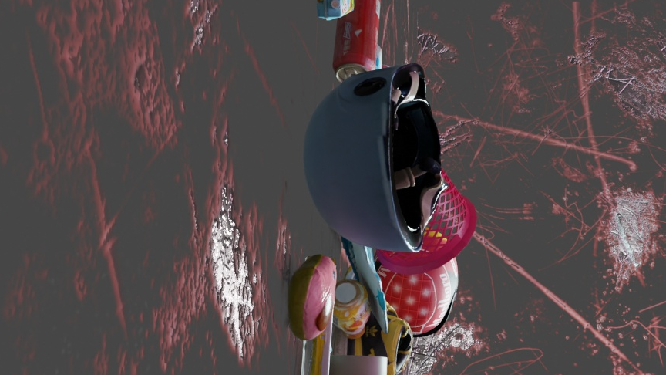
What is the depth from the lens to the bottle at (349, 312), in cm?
106.7
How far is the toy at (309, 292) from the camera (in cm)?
81.1
